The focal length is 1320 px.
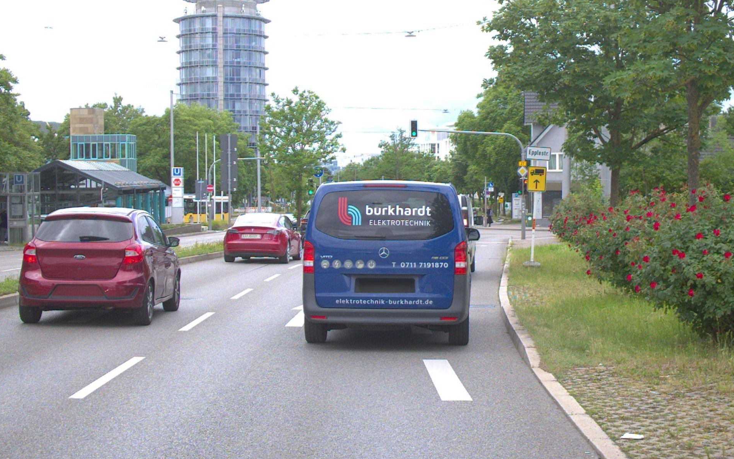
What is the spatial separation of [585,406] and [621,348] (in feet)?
11.5

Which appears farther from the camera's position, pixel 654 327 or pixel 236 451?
pixel 654 327

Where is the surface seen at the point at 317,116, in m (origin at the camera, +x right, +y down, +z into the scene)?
(-2.47, -5.54, 65.06)

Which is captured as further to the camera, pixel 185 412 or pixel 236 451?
pixel 185 412

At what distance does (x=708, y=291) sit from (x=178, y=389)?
5.39 m

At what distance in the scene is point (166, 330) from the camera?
16.9 m

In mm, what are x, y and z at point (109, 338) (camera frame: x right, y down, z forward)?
(-3046, 1287, 15624)

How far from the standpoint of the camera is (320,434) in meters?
9.15

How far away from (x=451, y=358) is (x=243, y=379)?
277 cm

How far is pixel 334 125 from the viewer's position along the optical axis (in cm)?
6640

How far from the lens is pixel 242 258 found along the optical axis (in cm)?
3756

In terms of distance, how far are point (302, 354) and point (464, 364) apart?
1.80m

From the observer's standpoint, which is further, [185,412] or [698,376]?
[698,376]

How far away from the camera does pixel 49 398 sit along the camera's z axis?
35.1ft

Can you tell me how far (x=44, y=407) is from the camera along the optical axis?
399 inches

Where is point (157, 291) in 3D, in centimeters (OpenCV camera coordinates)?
(-268, 78, 1692)

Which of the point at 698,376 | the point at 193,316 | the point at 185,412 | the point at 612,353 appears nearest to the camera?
the point at 185,412

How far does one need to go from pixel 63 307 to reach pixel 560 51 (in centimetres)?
1655

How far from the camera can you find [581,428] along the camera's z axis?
9.38m

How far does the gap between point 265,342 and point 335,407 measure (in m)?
5.20

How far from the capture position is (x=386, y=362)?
1382cm

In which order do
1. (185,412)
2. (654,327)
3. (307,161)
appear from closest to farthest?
(185,412) → (654,327) → (307,161)

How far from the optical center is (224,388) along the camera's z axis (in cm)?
1146
